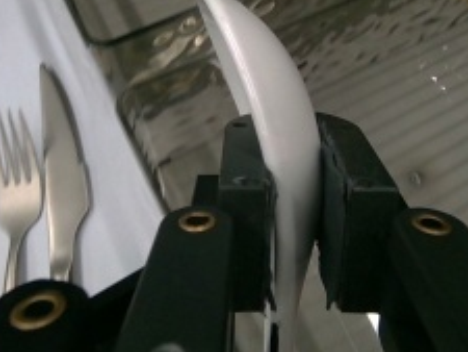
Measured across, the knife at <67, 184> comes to 0.8 in.
